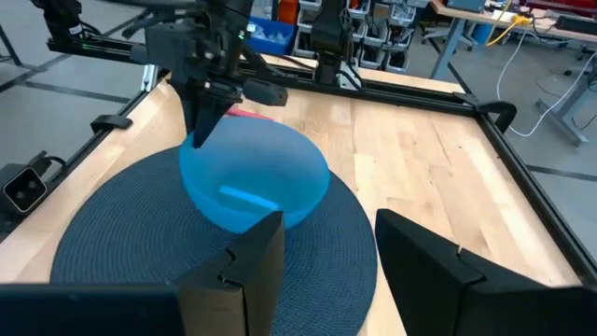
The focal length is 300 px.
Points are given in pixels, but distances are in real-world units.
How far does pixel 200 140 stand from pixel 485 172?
19.73 inches

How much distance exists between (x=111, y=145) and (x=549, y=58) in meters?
5.019

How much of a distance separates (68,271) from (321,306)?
27.6 centimetres

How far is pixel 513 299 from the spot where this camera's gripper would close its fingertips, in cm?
6.7

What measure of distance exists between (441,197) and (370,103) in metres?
0.295

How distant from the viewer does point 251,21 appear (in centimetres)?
227.2

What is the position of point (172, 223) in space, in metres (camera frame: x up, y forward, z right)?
(-0.069, 0.383, -0.163)

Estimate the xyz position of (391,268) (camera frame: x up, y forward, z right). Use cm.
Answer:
(-3.0, 9.1, 2.8)

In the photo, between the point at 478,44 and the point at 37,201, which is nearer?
the point at 37,201

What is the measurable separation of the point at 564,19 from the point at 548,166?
954mm

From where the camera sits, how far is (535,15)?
199.2 cm

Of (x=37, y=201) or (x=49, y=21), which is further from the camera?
(x=49, y=21)

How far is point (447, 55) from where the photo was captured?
239.8 cm

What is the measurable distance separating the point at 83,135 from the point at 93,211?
168.6 centimetres

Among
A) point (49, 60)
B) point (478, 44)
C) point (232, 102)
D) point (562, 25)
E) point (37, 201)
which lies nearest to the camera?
point (232, 102)

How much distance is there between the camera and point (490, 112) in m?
0.691

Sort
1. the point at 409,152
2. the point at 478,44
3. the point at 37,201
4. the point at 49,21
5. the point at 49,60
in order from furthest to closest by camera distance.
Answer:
1. the point at 478,44
2. the point at 49,60
3. the point at 49,21
4. the point at 409,152
5. the point at 37,201

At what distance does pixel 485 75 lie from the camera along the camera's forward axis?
10.276ft

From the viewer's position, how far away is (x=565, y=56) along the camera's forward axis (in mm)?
3942

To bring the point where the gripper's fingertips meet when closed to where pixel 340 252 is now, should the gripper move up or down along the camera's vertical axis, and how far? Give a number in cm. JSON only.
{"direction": "down", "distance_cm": 8.6}

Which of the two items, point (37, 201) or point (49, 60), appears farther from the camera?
point (49, 60)

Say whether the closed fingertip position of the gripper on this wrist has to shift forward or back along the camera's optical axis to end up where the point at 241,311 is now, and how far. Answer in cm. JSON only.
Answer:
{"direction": "back", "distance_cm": 5.3}

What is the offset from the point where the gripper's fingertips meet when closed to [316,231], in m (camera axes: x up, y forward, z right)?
(-0.064, 0.290, 0.012)

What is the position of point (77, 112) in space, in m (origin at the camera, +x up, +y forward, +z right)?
(0.360, 1.878, -1.401)

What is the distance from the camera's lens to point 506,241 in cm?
43.2

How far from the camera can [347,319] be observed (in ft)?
1.047

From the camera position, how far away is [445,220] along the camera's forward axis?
1.471ft
